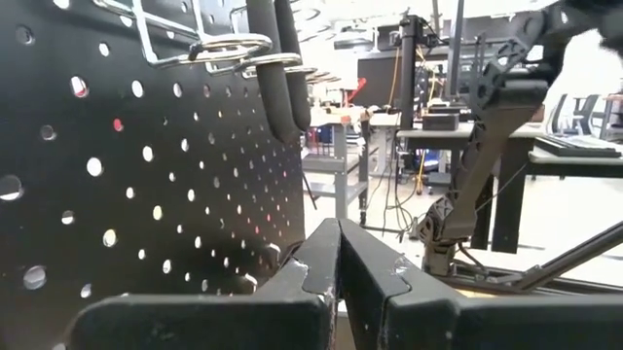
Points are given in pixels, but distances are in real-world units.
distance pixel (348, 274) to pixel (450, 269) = 24.2 inches
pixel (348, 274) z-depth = 3.5 inches
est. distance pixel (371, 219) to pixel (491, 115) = 106.5 inches
